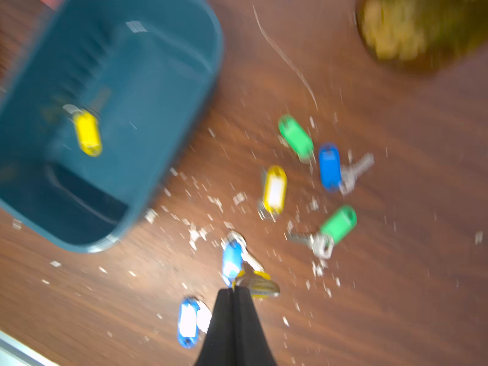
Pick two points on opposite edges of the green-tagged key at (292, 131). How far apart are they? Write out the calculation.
Real size ≈ 6.1 cm
Opposite edges: (281, 116), (311, 157)
Apparent size = √((311 - 281)² + (157 - 116)²) = 51 px
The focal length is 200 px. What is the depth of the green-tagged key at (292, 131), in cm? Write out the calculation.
Distance = focal length × real size / apparent size = 200 × 6.1 / 51 = 23.9 cm
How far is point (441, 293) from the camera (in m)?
0.24
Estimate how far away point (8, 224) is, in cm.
25.9
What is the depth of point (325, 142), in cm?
25.7
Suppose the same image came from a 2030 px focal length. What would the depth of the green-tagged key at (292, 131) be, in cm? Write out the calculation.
Distance = focal length × real size / apparent size = 2030 × 6.1 / 51 = 242.8 cm
